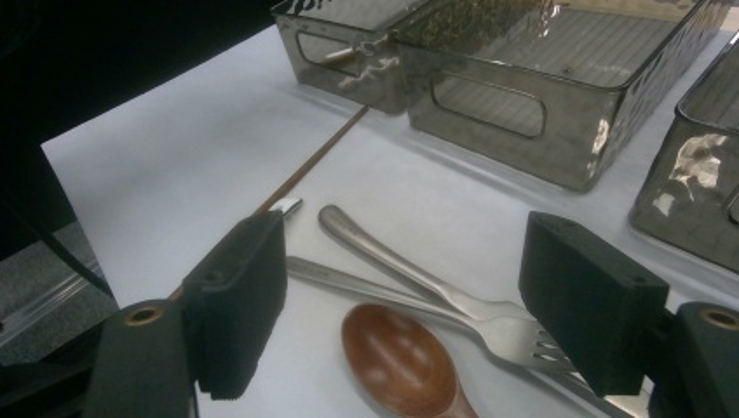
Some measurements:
Query: Say the depth of the glossy reddish-brown wooden spoon. Write "absent" for anything that's not in the picture.
Result: 17.4 cm
Query: Distance, the spot at x=149, y=32 to the spot at x=190, y=26?
Result: 10.3 cm
Query: How far back from the lens is the brushed-steel fork at pixel x=488, y=328? Write "absent" for anything that's not in the picture.
Result: 19.2 cm
Query: Say how far the spot at x=107, y=211 is from the spot at x=504, y=68.
Result: 33.5 cm
